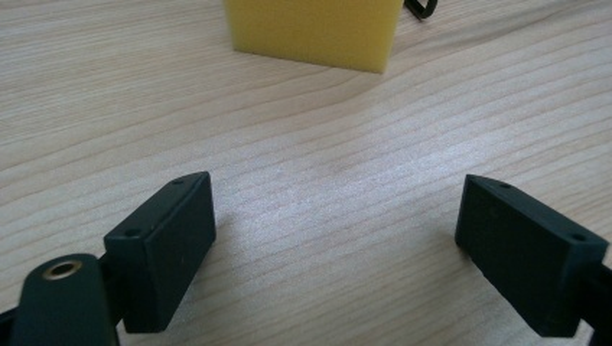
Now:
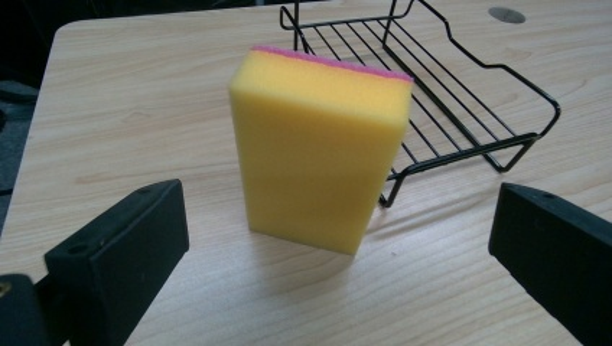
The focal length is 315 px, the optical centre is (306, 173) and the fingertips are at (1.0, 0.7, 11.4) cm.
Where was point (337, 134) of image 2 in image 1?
out of view
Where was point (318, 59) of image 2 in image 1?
out of view
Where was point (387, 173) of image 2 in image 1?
out of view
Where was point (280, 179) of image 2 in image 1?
out of view
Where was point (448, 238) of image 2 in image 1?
[516, 53]
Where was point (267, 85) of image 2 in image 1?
out of view
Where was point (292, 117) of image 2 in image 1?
out of view
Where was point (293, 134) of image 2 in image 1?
out of view
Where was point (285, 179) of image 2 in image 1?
out of view
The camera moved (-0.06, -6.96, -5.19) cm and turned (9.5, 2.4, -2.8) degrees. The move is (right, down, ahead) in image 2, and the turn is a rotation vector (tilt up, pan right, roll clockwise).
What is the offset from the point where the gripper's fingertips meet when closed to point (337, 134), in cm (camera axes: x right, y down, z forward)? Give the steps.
In image 1: out of view, so can't triangulate
Estimated depth ≈ 12.2 cm
Right of the camera = (x − centre x) × depth ÷ focal length = (337 − 306) × 12.2 ÷ 315 = 1.2 cm
Down from the camera = (y − centre y) × depth ÷ focal length = (134 − 173) × 12.2 ÷ 315 = -1.5 cm
Offset = (right, down, depth) − fingertips = (1.2, -1.5, 12.2) − (1.0, 0.7, 11.4) = (0.2, -2.2, 0.8) cm
Would the fingertips close on that exact spot? no
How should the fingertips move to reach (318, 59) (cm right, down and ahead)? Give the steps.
In image 1: out of view, so can't triangulate
Estimated depth ≈ 13.1 cm
Right of the camera = (x − centre x) × depth ÷ focal length = (318 − 306) × 13.1 ÷ 315 = 0.5 cm
Down from the camera = (y − centre y) × depth ÷ focal length = (59 − 173) × 13.1 ÷ 315 = -4.7 cm
Offset = (right, down, depth) − fingertips = (0.5, -4.7, 13.1) − (1.0, 0.7, 11.4) = (-0.5, -5.4, 1.7) cm
Would the fingertips close on that exact spot? no
